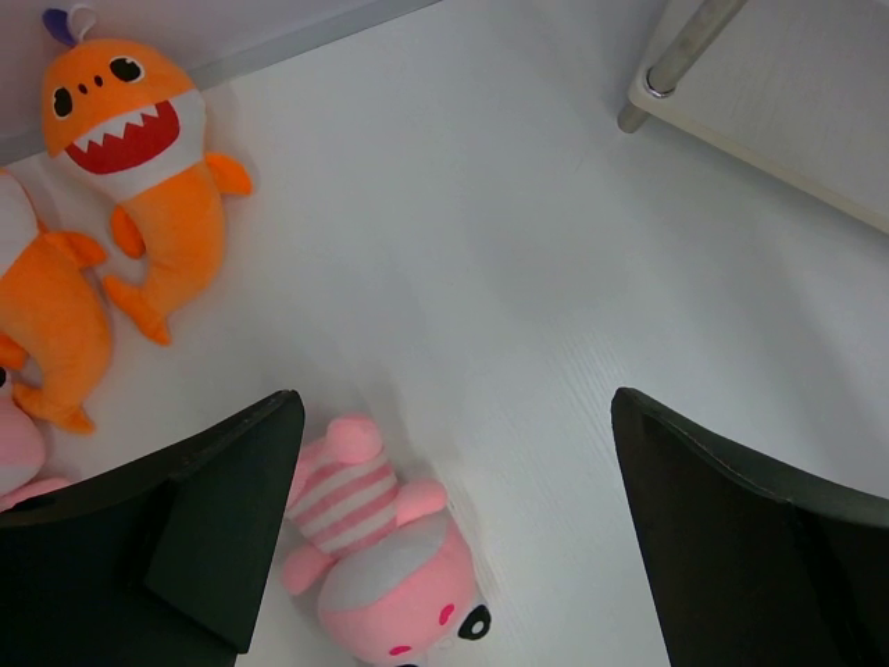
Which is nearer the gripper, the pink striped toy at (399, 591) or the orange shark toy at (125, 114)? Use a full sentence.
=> From the fingertips, the nearer of the orange shark toy at (125, 114) and the pink striped toy at (399, 591) is the pink striped toy.
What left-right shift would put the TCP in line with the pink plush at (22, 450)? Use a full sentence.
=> The lateral move that lines the hand up with the pink plush at (22, 450) is 317 mm to the left.
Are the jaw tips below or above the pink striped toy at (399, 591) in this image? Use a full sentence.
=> The jaw tips appear above the pink striped toy at (399, 591) in the image.
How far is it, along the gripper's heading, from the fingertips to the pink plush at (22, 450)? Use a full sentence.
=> Moving straight along its axis, the tool tip reaches the level of the pink plush at (22, 450) after 104 mm.
